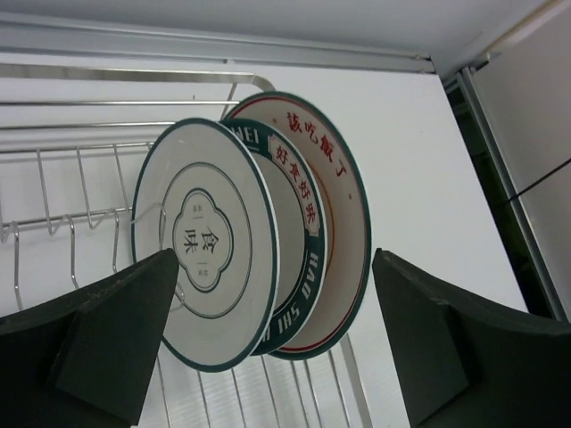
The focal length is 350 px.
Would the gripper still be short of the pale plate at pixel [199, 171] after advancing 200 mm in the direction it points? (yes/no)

No

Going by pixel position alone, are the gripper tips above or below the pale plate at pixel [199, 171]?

Below

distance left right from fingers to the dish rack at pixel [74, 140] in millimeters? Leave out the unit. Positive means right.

-197

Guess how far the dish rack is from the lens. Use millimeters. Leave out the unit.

331

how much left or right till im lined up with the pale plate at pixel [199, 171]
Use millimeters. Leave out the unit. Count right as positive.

-51

